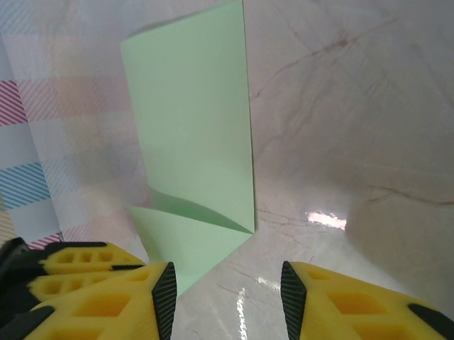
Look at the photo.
TCP centering move for the green sheet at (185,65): left: 2.1 centimeters; up: 5.9 centimeters
